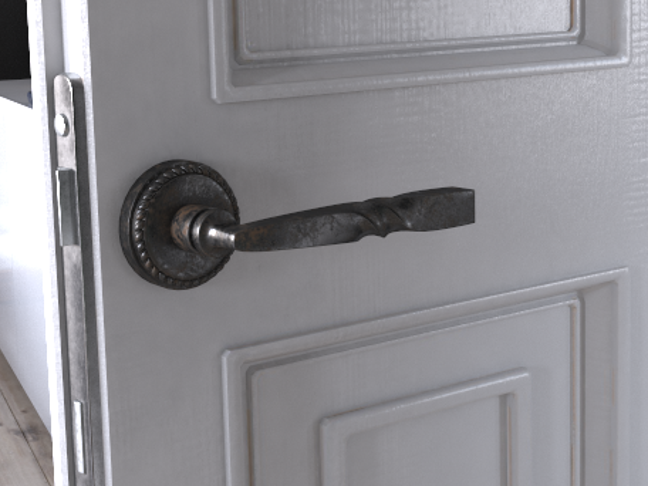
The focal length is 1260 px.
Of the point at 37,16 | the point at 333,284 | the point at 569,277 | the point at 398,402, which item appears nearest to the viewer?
the point at 37,16

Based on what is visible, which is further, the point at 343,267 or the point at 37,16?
the point at 343,267

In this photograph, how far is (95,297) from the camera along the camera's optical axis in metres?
0.74

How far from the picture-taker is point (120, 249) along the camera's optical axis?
0.75m

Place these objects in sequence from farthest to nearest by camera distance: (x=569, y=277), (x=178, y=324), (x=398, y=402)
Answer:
1. (x=569, y=277)
2. (x=398, y=402)
3. (x=178, y=324)

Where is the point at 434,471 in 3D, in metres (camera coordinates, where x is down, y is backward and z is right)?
(0.17, -0.96, 0.08)

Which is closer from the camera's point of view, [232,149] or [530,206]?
[232,149]

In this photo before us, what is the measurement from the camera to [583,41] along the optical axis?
3.25 feet

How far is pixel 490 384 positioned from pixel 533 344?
59 millimetres

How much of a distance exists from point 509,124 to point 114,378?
0.35 m

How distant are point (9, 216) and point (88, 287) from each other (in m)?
2.93

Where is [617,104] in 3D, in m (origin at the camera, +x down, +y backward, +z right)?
(-0.11, -1.00, 0.22)

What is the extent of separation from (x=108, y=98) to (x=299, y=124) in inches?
5.5

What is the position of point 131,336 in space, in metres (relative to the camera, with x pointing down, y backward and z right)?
(0.06, -0.76, -0.12)

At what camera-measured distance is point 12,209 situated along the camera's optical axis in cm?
350

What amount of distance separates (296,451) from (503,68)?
0.31 meters

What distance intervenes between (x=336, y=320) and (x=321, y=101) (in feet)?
0.48

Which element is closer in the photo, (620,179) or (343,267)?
(343,267)

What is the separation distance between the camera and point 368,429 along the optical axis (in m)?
0.90

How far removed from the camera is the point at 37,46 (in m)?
0.73

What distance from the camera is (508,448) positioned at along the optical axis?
100 cm

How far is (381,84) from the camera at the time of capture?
2.77 feet

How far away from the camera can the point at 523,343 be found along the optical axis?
998mm
